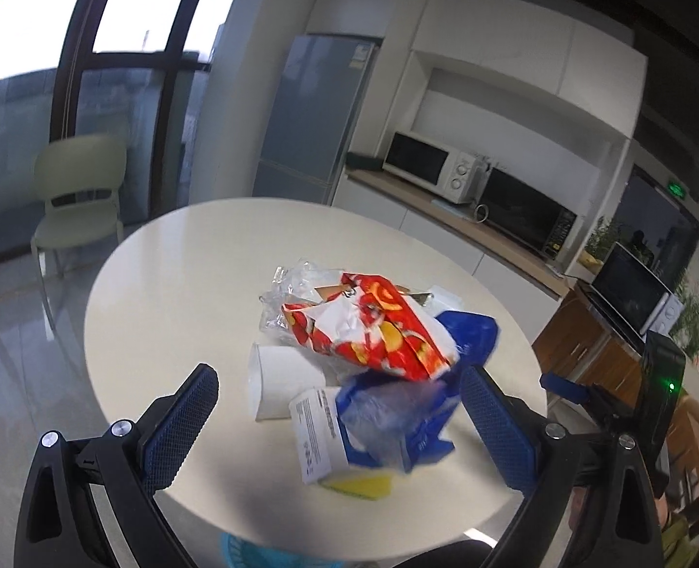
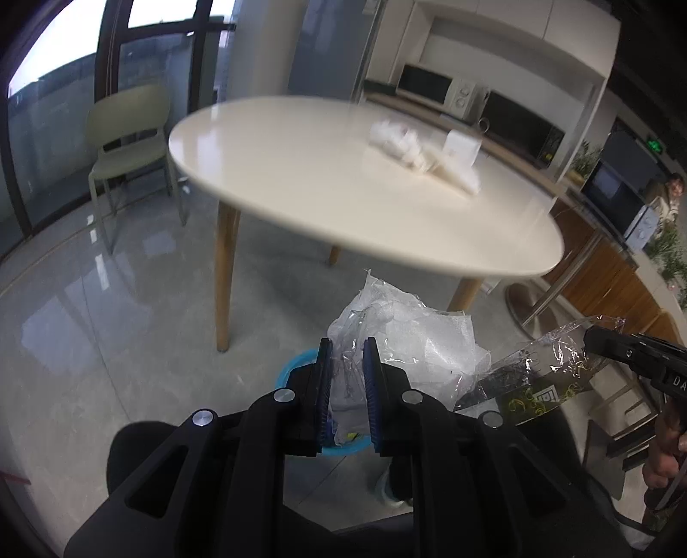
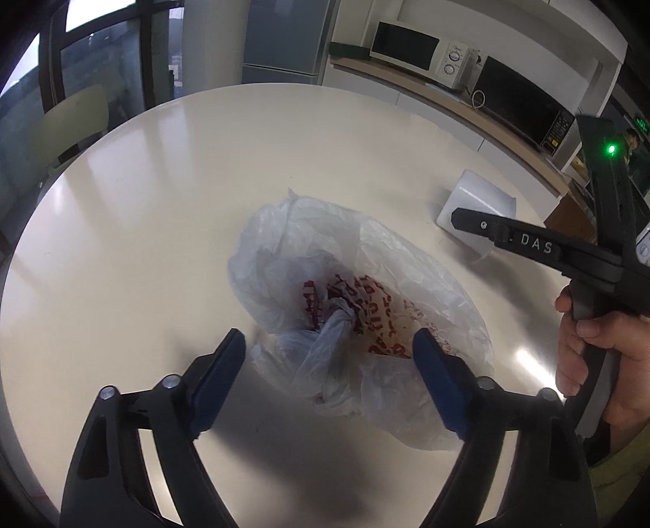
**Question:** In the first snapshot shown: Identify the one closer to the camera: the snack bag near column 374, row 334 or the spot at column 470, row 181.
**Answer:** The snack bag near column 374, row 334

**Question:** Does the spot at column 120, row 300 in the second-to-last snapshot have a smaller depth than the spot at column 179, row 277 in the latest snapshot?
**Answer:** Nope

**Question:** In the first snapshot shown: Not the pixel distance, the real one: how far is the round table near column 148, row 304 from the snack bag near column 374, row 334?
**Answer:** Roughly 0.289 meters

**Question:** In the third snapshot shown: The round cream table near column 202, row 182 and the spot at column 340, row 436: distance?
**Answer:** Roughly 0.232 meters

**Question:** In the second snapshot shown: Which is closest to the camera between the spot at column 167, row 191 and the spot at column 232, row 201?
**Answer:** The spot at column 232, row 201

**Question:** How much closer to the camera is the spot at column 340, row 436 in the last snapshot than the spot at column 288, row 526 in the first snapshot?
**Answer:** 0.059 meters

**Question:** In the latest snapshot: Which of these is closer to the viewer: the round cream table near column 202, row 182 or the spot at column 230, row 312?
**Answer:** The spot at column 230, row 312

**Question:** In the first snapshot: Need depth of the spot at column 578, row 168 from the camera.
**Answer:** Roughly 1.169 meters

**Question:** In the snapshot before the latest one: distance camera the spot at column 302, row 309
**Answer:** Roughly 1.020 meters

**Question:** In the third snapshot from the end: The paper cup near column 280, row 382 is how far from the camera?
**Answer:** Roughly 0.228 meters

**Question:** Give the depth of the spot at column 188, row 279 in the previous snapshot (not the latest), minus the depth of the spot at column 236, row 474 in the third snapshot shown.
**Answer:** 0.888 meters

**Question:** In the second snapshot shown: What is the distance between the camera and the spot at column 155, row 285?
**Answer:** Roughly 0.906 meters

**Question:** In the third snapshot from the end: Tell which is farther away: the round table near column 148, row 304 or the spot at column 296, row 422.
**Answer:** The round table near column 148, row 304

